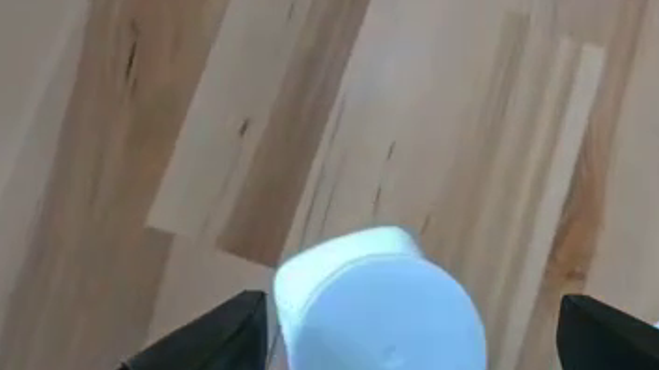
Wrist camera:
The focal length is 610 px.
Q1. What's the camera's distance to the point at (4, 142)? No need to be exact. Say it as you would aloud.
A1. Twenty centimetres

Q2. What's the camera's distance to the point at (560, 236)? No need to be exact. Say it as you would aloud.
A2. Twenty-one centimetres

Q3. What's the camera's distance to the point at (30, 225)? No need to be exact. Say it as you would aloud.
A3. Nineteen centimetres

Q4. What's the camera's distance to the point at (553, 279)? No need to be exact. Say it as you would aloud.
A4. Twenty-one centimetres

